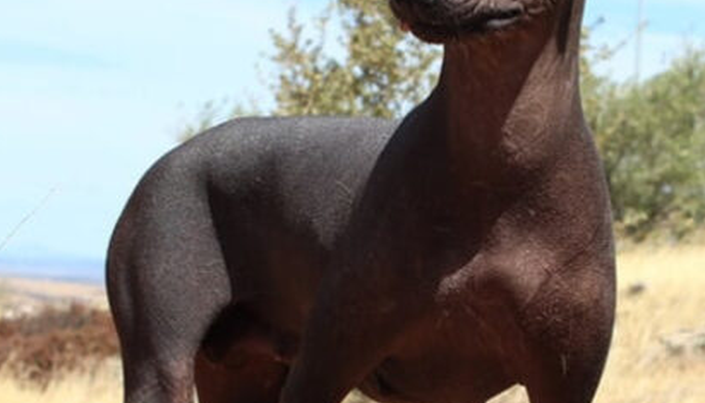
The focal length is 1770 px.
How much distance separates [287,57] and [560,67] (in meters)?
15.4

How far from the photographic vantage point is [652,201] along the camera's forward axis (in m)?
26.2

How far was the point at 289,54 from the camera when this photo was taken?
19536 millimetres

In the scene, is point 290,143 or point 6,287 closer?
point 290,143

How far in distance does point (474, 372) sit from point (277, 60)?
15329 millimetres

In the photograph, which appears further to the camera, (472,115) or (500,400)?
(500,400)

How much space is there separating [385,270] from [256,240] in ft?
2.79

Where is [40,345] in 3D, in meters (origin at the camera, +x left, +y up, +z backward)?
(3.23, -1.49, -18.41)

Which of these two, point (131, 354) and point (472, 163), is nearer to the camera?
point (472, 163)

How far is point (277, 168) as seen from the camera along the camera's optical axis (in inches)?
200

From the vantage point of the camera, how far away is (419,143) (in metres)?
4.41

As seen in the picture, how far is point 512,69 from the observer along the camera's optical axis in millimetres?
4179

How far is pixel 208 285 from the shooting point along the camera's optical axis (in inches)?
203

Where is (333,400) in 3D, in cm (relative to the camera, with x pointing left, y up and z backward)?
(5, -50, -448)

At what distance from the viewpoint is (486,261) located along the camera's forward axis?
4243mm

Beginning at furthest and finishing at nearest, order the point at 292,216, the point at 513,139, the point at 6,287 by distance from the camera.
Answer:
1. the point at 6,287
2. the point at 292,216
3. the point at 513,139

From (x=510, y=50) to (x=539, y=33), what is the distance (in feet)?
0.27

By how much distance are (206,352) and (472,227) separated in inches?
52.8

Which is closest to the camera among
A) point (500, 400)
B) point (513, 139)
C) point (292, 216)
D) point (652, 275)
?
point (513, 139)

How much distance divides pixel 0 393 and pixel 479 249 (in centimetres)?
1305

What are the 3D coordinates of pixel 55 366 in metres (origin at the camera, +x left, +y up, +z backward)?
(2.93, -1.63, -17.55)

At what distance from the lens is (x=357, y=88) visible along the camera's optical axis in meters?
19.2

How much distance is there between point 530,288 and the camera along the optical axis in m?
4.24
